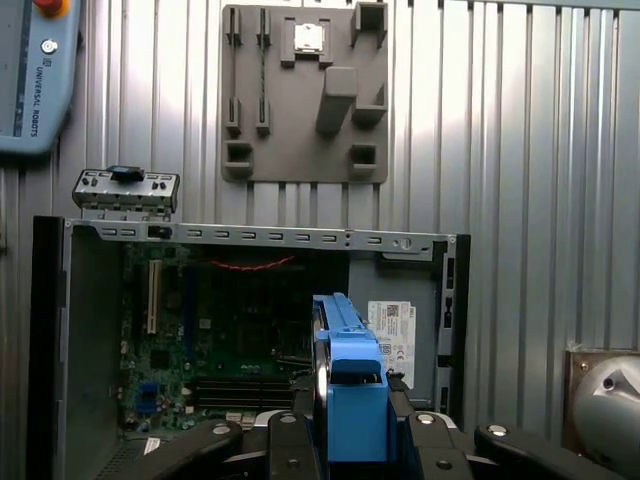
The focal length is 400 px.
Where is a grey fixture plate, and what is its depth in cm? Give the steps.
Position in the image: (305, 95)
Endpoints: (221, 92), (388, 92)
Apparent size = 388 - 221 = 167 px
Actual size ≈ 20.1 cm
Distance from the camera = focal length * actual size / apparent size = 400 * 20.1 / 167 = 48.1 cm
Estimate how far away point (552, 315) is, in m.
0.517
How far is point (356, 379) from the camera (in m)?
0.137
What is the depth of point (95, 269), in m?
0.382
